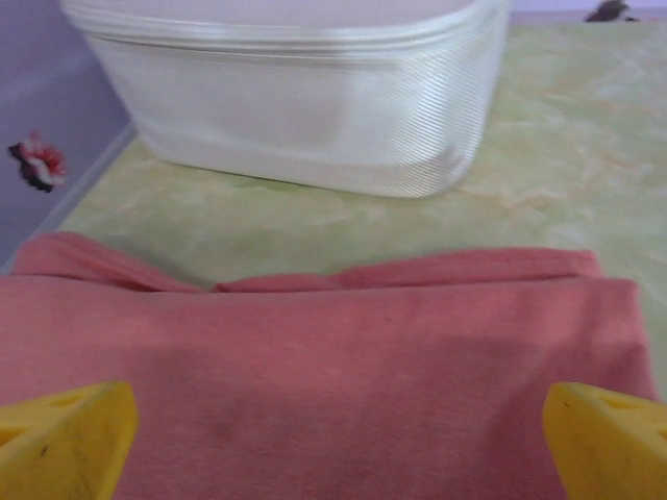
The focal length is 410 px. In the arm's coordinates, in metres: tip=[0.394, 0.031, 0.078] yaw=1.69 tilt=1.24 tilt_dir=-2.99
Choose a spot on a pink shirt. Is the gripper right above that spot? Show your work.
Pink shirt: at (313, 375)
Where the gripper would land: (349, 430)
Gap right in the picture ≈ -0.011 m
Gap up in the picture ≈ 0.015 m
Picture right, in the arm's axes = (cos(yaw), sin(yaw)) = (cos(1.69), sin(1.69)) = (-0.119, 0.993)
Picture up, in the arm's axes = (-sin(yaw), cos(yaw)) = (-0.993, -0.119)
Move = gap right · picture right + gap up · picture up = -0.011 · (-0.119, 0.993) + 0.015 · (-0.993, -0.119) = (-0.014, -0.013) m
Target = tip + move = (0.394, 0.031) + (-0.014, -0.013) = (0.380, 0.018) m
Distance to move = √((-0.014)² + (-0.013)²) = 0.019 m
Lined up (within 0.02 m)? 0.019 < 0.02, so yes
